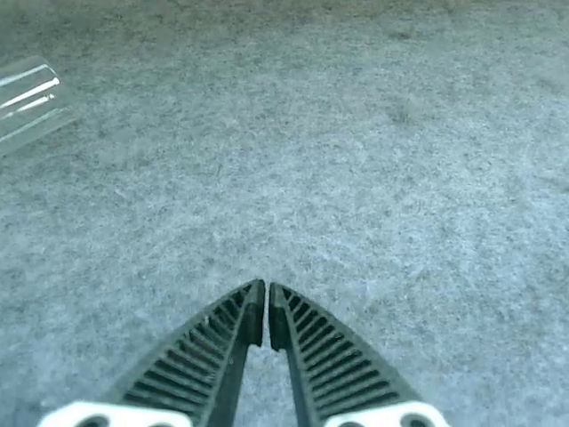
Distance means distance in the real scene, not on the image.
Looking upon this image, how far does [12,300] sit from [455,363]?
0.20 m

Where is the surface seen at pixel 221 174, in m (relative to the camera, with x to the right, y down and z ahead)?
(-0.042, -0.022, 0.228)

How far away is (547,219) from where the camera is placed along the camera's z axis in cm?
21.7

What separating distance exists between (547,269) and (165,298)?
184mm

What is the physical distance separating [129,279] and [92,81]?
0.16 metres

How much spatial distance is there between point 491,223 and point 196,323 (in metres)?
0.17

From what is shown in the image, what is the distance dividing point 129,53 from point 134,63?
0.046 feet

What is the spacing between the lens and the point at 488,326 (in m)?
0.18

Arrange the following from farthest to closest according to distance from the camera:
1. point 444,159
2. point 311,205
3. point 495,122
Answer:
point 495,122 → point 444,159 → point 311,205

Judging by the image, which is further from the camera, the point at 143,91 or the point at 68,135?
the point at 143,91

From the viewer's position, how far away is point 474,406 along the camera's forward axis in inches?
6.32

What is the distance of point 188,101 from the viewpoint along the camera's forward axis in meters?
0.26

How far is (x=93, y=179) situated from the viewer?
223mm

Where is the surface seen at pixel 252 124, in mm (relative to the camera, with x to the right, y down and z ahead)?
(-27, -56, 253)

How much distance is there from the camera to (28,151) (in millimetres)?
234

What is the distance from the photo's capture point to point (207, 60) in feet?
0.96

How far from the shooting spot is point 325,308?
0.600ft

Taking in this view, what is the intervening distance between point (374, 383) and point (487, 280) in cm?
13.2

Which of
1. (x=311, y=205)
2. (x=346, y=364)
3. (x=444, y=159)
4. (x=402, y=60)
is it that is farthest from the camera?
(x=402, y=60)

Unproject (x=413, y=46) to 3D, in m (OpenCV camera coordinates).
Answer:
(0.092, -0.130, 0.312)

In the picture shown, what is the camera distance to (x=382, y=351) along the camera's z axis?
0.564 ft

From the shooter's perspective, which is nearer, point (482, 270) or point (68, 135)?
point (482, 270)

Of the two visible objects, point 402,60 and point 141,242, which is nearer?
point 141,242
